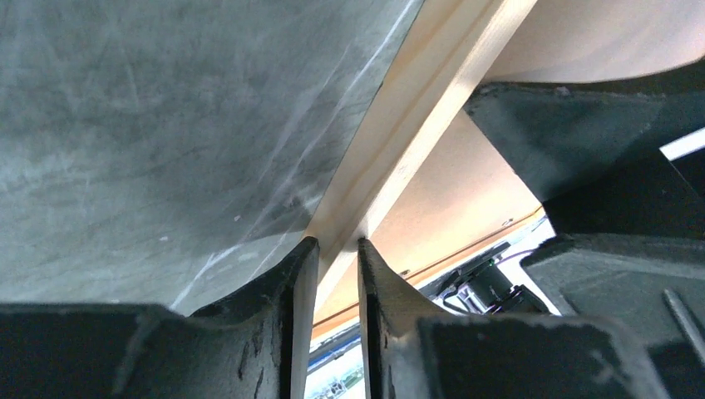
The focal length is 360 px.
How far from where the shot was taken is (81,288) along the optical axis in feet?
0.335

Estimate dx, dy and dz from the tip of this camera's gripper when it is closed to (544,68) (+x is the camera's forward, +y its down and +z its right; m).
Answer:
(0.014, -0.079, 0.095)

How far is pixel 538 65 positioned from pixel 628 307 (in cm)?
10.8

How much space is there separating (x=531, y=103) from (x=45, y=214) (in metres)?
0.141

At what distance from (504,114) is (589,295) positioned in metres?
0.066

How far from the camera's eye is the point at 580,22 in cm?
14.5

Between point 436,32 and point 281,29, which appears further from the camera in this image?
point 436,32

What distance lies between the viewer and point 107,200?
0.085m

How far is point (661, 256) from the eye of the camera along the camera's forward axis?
3.08 inches

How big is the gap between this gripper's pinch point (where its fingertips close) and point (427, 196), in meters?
0.074

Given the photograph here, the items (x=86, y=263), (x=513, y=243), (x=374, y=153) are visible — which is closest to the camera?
(x=86, y=263)

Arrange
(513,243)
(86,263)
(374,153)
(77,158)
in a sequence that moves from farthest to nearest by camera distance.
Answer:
(513,243)
(374,153)
(86,263)
(77,158)

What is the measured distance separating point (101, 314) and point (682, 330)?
0.453 feet

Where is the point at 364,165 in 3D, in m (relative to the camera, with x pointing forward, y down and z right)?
(0.127, -0.013, 0.005)

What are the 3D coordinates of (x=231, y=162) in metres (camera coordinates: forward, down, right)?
(0.099, -0.011, -0.033)

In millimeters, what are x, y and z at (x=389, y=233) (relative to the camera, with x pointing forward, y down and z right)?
(212, 18, 22)

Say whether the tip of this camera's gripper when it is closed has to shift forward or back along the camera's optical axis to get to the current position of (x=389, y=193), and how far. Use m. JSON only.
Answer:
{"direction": "back", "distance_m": 0.019}

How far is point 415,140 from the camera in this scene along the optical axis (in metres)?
0.115

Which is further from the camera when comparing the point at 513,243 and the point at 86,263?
the point at 513,243

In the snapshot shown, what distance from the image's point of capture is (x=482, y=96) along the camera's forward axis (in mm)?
121

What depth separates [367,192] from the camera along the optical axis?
12.9 centimetres

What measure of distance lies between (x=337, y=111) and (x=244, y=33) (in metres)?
0.041

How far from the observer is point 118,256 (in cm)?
10.1

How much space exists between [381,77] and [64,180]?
85mm

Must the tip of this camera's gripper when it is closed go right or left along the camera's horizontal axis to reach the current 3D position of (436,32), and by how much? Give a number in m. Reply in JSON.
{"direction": "right", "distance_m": 0.030}

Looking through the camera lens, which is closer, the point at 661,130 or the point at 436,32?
the point at 436,32

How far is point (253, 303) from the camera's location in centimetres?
7.9
